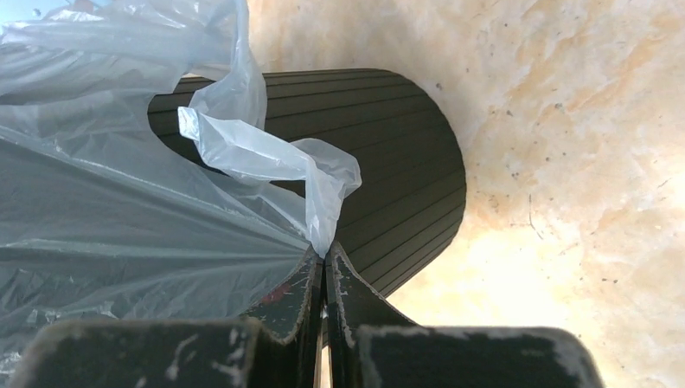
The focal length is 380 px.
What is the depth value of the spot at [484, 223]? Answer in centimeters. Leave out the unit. 28.1
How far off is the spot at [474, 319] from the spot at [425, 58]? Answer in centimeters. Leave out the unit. 21.5
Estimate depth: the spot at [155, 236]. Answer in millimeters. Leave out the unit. 170
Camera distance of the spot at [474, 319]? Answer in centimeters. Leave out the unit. 31.6
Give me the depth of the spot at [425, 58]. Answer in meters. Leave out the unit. 0.276
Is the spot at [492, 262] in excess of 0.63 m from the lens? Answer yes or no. No
